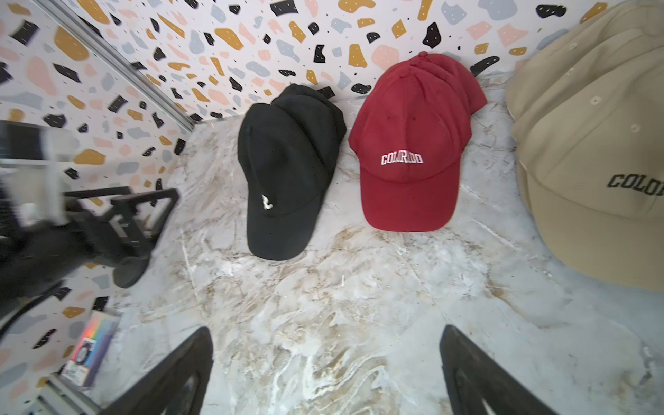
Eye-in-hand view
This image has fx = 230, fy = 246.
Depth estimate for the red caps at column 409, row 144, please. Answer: 36.9 cm.
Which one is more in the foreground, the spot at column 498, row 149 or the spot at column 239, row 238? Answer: The spot at column 498, row 149.
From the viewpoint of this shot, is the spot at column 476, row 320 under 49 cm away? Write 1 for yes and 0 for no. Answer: 1
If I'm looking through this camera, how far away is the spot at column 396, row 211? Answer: 38.1 cm.
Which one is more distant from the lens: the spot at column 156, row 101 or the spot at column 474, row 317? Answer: The spot at column 156, row 101.
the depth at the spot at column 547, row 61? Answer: 34.2 cm.
